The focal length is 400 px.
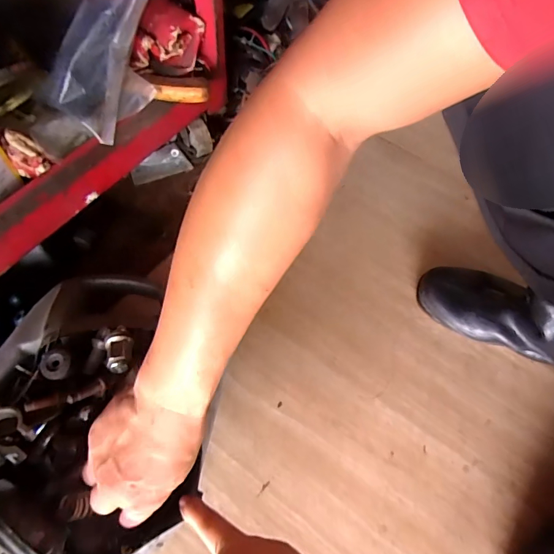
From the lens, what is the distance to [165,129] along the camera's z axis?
0.547 m

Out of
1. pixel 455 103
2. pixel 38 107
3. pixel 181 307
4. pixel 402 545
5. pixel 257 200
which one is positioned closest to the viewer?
pixel 455 103

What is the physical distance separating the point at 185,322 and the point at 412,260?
427 mm

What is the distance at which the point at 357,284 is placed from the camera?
0.580m

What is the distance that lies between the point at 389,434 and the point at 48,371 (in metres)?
0.376

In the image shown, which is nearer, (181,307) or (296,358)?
(181,307)

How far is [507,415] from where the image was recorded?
49.1 cm

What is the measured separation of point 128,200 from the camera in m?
0.619

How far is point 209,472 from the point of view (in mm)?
437

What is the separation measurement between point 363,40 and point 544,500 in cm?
51.3

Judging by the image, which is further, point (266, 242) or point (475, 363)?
point (475, 363)

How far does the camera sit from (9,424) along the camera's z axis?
0.364m

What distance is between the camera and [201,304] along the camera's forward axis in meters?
0.272

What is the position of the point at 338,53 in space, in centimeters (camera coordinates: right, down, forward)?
(3.4, -12.4, 22.6)

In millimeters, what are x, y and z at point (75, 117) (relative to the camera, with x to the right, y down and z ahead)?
(-240, -189, 486)

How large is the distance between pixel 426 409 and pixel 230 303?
339 mm

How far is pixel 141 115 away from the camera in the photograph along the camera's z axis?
1.705 ft

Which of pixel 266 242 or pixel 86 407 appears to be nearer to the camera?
pixel 266 242

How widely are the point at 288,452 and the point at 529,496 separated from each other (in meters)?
0.278

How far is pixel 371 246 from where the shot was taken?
612mm

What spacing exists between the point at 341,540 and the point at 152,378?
0.283 m

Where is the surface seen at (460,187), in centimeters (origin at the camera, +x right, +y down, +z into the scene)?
(31.0, -15.1, 67.9)

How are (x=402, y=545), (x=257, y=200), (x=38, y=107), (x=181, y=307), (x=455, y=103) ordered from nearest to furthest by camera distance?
(x=455, y=103)
(x=257, y=200)
(x=181, y=307)
(x=402, y=545)
(x=38, y=107)
